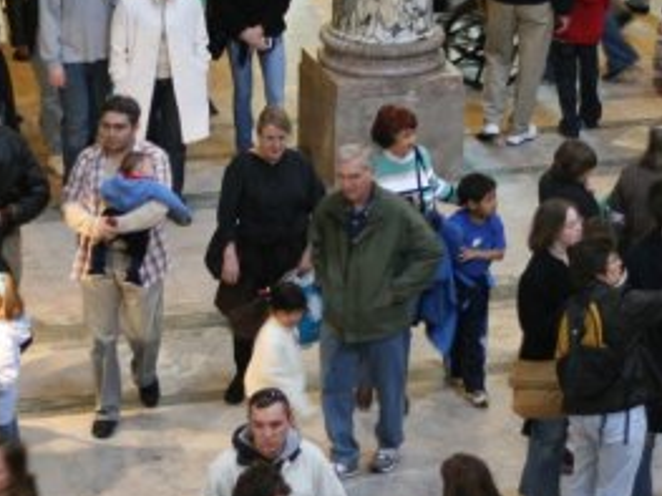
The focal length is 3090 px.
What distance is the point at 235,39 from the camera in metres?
16.3

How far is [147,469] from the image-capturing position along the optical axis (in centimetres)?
1281

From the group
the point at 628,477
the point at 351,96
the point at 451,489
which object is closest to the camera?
the point at 451,489

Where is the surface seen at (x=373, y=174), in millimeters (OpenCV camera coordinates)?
(179, -304, 12888)

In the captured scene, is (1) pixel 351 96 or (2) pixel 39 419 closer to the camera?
(2) pixel 39 419

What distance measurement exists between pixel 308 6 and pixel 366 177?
24.8ft

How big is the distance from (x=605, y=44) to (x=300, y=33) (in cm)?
203

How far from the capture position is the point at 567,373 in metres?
11.3

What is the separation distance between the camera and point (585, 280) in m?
11.3

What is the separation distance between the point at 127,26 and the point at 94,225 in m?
2.64

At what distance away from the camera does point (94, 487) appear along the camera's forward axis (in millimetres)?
12624

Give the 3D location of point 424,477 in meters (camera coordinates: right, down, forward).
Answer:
(0.39, 0.95, 12.81)

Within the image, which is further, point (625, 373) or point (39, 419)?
point (39, 419)

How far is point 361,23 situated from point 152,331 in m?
3.18

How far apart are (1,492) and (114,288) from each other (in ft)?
10.7

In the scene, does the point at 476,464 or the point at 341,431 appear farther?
the point at 341,431

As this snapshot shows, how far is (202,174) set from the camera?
53.9 ft

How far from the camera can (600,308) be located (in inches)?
440

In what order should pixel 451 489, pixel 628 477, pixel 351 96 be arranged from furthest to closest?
1. pixel 351 96
2. pixel 628 477
3. pixel 451 489

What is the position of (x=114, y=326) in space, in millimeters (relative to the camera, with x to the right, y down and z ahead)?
(-913, 329, 13046)

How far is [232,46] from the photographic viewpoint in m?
16.4

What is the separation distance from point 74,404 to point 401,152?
1828 mm

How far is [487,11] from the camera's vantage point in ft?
56.6
